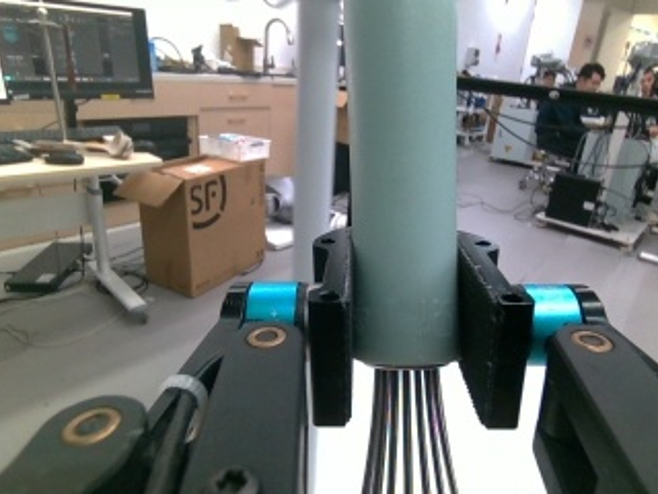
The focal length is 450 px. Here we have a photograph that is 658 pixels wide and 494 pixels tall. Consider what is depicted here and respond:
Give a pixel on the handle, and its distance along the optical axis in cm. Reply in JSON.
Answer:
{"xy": [401, 175], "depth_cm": 8.2}

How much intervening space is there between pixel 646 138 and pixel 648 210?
647 mm

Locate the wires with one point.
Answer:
[408,433]

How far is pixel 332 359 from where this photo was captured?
72 millimetres

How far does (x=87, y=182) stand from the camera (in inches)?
71.18

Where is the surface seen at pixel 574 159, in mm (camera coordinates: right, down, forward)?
(1909, -679, 3327)

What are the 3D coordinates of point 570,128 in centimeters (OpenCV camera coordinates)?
(185.1, -90.5, 328.0)

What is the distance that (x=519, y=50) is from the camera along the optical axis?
4.888m

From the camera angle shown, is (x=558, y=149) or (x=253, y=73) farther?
(x=558, y=149)

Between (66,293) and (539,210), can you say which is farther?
(539,210)

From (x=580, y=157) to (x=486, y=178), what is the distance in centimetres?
155.5

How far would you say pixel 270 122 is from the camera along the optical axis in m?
3.176

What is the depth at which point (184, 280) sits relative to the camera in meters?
1.937

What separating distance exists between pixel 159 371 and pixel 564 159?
10.749 ft

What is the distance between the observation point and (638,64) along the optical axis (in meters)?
2.817

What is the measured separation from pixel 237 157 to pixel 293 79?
1475 mm

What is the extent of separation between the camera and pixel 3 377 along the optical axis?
143.4cm

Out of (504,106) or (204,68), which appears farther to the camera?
(504,106)

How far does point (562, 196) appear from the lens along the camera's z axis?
3.154 m
